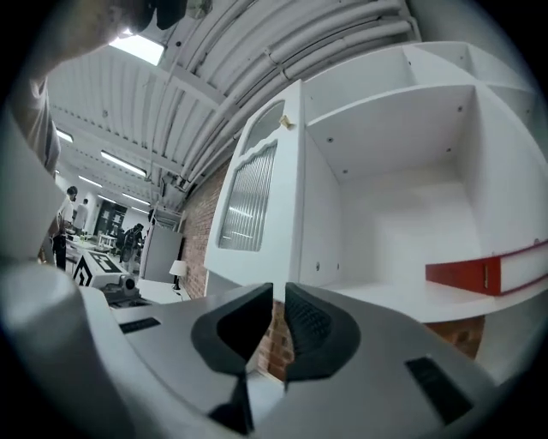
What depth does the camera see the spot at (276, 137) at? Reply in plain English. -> The spot at (276, 137) sits about 0.277 m away.
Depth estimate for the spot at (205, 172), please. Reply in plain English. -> I'd say 2.236 m.
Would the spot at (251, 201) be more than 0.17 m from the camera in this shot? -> Yes
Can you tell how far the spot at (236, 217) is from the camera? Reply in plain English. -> Somewhere near 0.298 m.
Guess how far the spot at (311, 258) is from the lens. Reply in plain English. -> Estimated at 0.184 m.
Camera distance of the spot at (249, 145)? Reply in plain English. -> Depth: 0.410 m.
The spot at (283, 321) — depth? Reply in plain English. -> The camera is 0.449 m from the spot at (283, 321).
